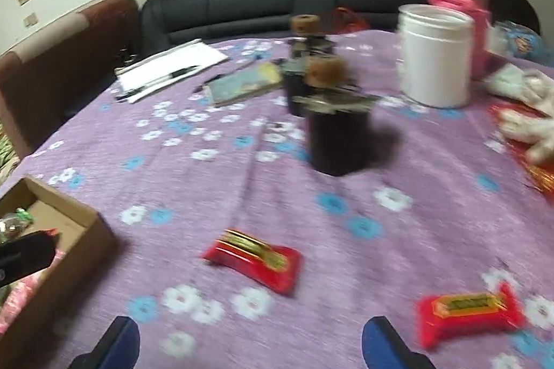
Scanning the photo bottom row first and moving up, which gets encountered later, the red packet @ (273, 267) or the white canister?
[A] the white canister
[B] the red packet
A
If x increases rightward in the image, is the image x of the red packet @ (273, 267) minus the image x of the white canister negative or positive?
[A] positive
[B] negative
B
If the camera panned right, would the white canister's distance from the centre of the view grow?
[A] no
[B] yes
A
